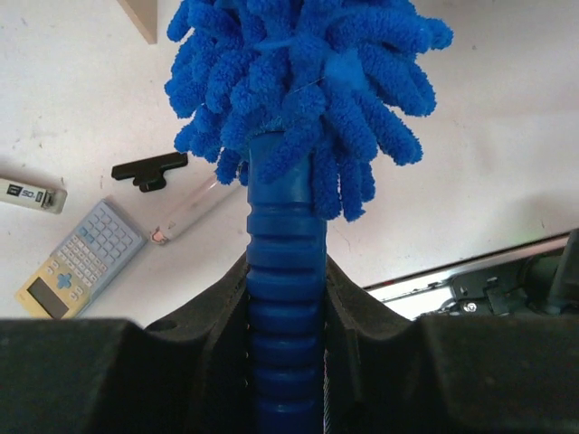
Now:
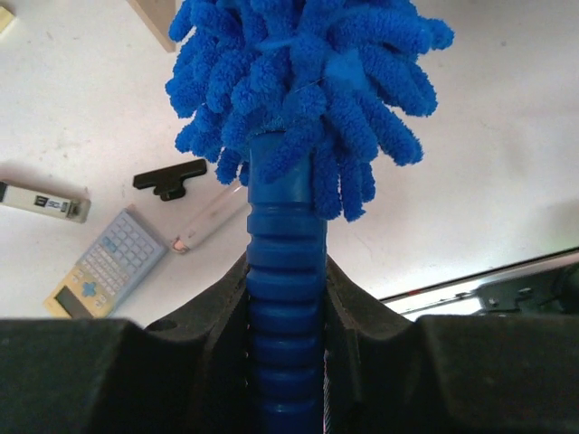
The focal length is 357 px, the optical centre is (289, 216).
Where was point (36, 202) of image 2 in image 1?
[9, 191]
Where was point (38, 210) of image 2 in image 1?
[11, 199]
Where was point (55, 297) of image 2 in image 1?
[28, 290]
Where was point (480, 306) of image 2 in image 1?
[451, 295]
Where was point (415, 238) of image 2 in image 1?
[391, 230]
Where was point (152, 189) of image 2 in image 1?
[131, 180]
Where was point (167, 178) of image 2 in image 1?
[147, 169]
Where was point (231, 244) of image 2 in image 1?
[211, 236]
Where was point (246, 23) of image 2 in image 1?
moved
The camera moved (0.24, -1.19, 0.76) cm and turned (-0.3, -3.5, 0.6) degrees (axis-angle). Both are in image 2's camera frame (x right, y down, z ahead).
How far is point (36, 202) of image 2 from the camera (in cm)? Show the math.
Same point in image 1: (9, 191)
Lens distortion: small
Without the rotation = (9, 191) rotated by (0.3, 3.5, -0.6) degrees = (42, 193)
Parallax in y = 193 − 202 = -9 px, too small to triangulate
Depth ≈ 44.3 cm
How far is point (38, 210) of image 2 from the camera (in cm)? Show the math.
Same point in image 1: (11, 199)
Lens distortion: small
Without the rotation = (11, 199) rotated by (0.3, 3.5, -0.6) degrees = (44, 201)
Parallax in y = 201 − 210 = -9 px, too small to triangulate
Depth ≈ 44.4 cm
